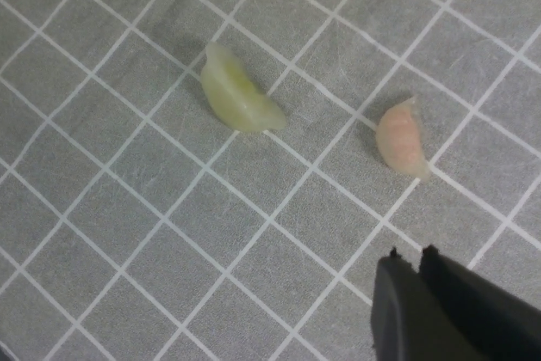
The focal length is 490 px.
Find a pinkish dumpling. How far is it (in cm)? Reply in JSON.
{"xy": [399, 140], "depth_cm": 26.1}
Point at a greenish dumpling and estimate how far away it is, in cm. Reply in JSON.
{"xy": [239, 99], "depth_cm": 27.5}
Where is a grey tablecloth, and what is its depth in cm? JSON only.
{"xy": [76, 160], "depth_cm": 30.5}
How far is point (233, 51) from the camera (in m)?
0.30
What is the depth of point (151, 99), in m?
0.30
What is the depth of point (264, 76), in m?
0.30
